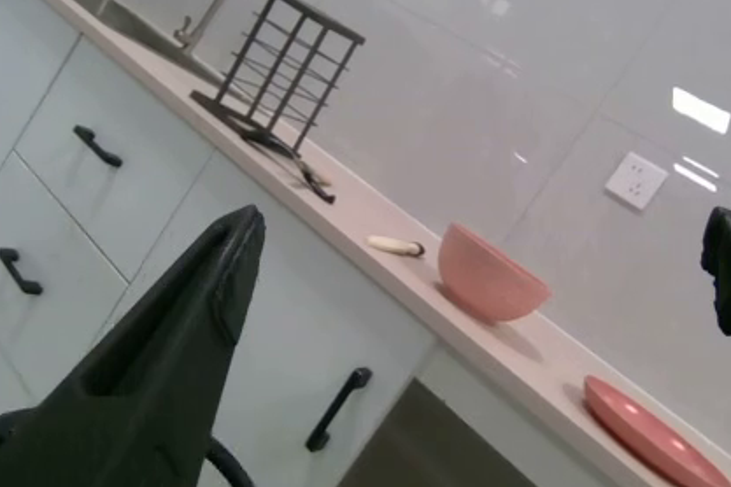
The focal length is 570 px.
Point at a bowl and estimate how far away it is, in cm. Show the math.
Location: (491, 274)
Edge pixels: (439, 250), (529, 315)
Size in pixels = √((529 − 439)² + (315 − 250)²) = 111 px
Actual size ≈ 12.4 cm
Depth = focal length × actual size / size in pixels = 570 × 12.4 / 111 = 63.7 cm
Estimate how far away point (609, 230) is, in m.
1.090
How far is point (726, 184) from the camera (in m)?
1.020
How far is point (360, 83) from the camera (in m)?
1.394
